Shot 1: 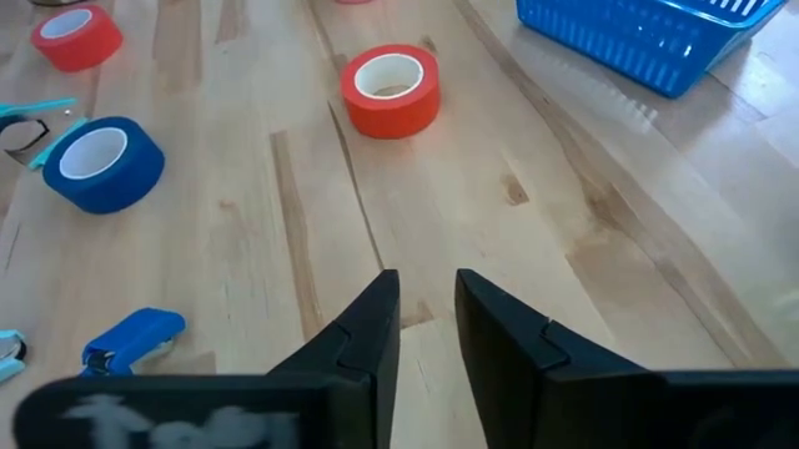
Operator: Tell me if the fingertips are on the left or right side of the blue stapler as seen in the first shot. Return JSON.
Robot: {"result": "right"}
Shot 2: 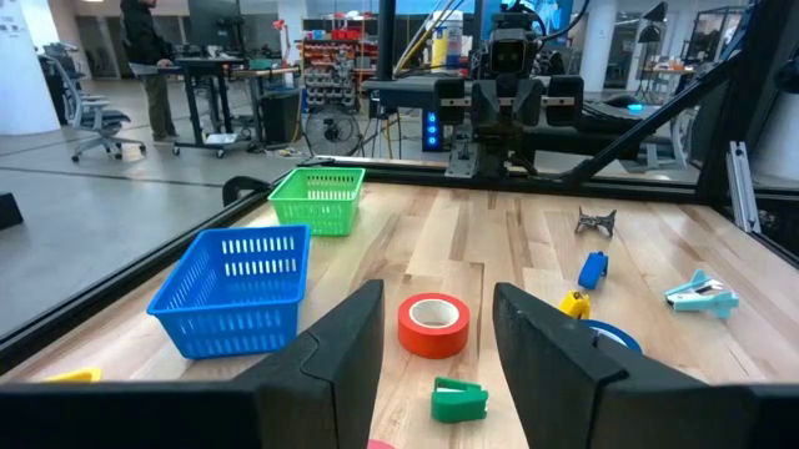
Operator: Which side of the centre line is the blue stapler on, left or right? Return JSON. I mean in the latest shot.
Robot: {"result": "right"}
